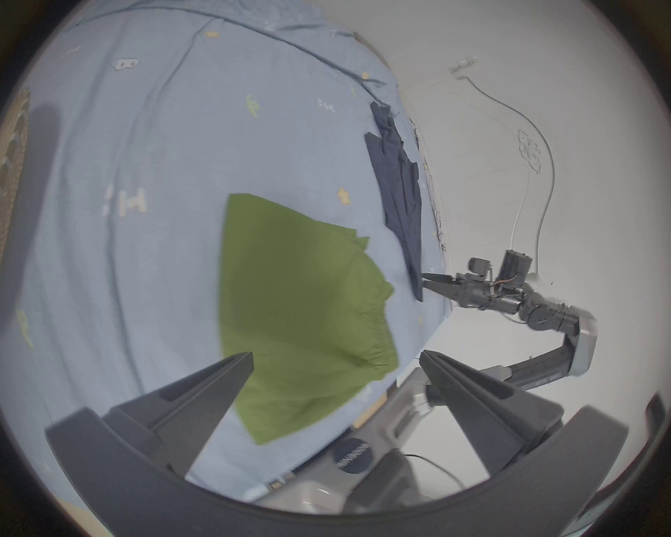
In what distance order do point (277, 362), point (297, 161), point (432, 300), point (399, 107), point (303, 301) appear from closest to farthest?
point (277, 362) < point (303, 301) < point (297, 161) < point (432, 300) < point (399, 107)

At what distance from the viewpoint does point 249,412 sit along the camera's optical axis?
6.15 inches

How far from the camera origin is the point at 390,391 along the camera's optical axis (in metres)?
0.395

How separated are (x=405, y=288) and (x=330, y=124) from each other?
45.2cm

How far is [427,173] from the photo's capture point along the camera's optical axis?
82.6cm

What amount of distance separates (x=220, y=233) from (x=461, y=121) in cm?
117.9

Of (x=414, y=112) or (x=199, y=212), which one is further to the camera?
(x=414, y=112)

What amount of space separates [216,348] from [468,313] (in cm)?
100.9

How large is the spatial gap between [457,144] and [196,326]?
117.8 centimetres

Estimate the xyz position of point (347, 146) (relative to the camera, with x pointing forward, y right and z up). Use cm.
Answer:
(37.2, 2.8, 28.6)

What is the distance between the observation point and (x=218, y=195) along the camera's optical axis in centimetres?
18.1

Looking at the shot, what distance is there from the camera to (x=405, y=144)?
0.680m

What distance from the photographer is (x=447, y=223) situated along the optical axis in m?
0.812

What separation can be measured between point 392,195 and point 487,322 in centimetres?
77.7

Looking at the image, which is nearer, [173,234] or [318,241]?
[173,234]

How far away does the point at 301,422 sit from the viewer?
0.194m

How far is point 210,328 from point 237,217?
0.124m

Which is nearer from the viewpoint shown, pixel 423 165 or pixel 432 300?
pixel 432 300

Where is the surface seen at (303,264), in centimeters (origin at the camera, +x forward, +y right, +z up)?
(22.2, -3.9, 0.6)

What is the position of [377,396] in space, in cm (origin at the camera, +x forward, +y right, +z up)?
(34.5, 9.4, -28.4)

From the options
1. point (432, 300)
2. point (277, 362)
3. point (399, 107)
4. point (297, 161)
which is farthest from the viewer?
point (399, 107)

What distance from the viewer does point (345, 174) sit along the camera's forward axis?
1.159 ft

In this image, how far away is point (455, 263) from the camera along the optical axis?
0.801 meters
